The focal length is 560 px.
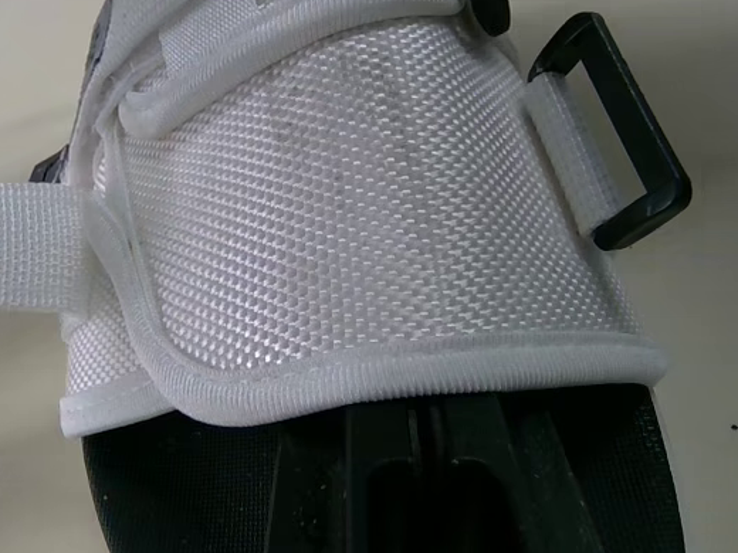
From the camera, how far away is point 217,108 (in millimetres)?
84

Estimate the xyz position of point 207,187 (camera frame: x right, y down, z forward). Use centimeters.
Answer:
(-2.4, -1.3, 8.3)

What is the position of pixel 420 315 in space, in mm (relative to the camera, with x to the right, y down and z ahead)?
(6, 5, 67)

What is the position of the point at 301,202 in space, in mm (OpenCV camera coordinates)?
(-9, -10, 76)

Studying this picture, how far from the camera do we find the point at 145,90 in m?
0.090

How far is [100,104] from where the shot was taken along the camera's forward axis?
9.8cm

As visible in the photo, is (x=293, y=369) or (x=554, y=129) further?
(x=554, y=129)

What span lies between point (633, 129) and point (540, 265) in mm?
29

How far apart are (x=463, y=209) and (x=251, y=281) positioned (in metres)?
0.030

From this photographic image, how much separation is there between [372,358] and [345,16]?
51 mm

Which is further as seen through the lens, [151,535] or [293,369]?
[151,535]

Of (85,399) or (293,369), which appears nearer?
(293,369)

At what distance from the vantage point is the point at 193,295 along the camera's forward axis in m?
0.080

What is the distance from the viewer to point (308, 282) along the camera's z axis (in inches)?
2.84

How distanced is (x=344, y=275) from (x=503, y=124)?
0.126ft

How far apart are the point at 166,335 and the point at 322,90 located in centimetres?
4.2

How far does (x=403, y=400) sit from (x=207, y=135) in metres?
0.050

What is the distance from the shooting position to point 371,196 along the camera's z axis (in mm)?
73

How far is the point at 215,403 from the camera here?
2.82 inches

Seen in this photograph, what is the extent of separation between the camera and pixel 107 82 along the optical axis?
3.77 inches

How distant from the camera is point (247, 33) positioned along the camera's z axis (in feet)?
0.263
